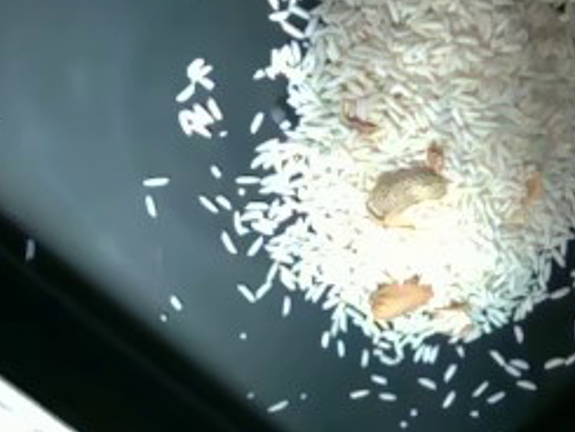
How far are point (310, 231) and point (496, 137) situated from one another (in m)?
0.059

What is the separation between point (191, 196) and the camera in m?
0.222

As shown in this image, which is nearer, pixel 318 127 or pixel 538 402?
pixel 318 127

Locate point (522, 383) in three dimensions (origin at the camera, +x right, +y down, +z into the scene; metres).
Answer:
(0.076, 0.054, 0.239)

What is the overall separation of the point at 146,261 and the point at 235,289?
2.7 centimetres

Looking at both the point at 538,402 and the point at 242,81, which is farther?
the point at 538,402

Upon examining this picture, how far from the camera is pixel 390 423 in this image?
241mm

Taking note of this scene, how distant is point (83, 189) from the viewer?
22.1 centimetres

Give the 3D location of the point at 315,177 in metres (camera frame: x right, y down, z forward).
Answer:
(0.008, -0.011, 0.220)

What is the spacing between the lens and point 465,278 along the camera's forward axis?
0.743ft

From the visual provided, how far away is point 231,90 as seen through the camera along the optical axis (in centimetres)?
21.5

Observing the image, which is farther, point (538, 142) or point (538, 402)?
point (538, 402)

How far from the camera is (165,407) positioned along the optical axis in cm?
23.0

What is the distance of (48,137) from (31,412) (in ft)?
0.283

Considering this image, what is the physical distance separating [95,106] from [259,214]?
53mm

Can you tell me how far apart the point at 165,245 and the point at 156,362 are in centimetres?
3.7

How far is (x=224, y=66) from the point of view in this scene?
0.214 m

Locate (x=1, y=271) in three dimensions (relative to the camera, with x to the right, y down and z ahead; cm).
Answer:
(-8.1, 1.6, 22.2)

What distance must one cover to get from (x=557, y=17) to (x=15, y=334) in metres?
0.170

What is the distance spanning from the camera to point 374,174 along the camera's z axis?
0.218 metres

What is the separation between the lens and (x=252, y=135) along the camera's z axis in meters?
0.218
